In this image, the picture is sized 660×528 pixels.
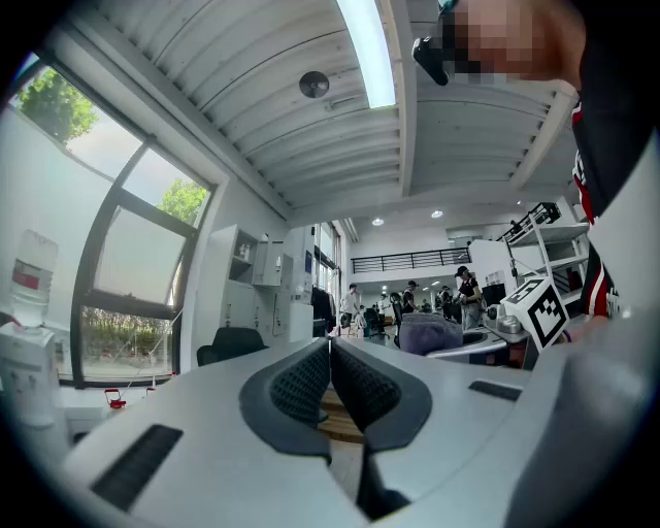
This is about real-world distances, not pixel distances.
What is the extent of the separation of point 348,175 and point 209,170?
1815 mm

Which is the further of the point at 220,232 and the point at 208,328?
the point at 220,232

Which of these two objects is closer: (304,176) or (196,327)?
(196,327)

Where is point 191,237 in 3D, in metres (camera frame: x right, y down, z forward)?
(-1.539, -0.257, 1.362)

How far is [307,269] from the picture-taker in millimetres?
3433

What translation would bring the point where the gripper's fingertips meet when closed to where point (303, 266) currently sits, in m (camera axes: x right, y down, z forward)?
(-0.445, 0.032, 2.291)

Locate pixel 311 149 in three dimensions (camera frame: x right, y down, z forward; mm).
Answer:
(-239, -1361, 1647)

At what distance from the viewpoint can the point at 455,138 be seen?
130.0 cm

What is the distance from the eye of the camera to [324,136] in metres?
1.49

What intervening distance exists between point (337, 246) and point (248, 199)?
3.77 m

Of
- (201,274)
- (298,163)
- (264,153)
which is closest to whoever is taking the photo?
(201,274)

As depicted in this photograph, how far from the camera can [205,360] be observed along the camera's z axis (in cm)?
73.4

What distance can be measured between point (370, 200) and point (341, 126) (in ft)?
3.82

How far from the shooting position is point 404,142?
1341mm

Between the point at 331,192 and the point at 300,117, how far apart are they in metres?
1.26

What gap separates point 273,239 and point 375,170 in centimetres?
186.8

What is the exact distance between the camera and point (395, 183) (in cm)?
216.6

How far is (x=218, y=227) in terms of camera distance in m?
1.43

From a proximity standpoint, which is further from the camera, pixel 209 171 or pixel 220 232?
pixel 209 171

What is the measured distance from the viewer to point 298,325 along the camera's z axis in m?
1.93

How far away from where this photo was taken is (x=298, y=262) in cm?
218.3

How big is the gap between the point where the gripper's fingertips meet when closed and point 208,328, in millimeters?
1364

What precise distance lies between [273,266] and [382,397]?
4.699 feet

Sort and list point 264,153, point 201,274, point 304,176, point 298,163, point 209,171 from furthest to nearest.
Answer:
point 304,176 → point 298,163 → point 264,153 → point 209,171 → point 201,274

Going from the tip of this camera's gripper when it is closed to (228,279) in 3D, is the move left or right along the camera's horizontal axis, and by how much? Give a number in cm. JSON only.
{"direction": "left", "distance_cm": 80.5}

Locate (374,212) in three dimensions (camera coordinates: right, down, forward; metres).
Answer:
(0.703, -0.787, 2.435)

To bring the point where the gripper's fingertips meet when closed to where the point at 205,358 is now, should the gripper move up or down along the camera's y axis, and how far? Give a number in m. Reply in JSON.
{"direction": "down", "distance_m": 0.572}
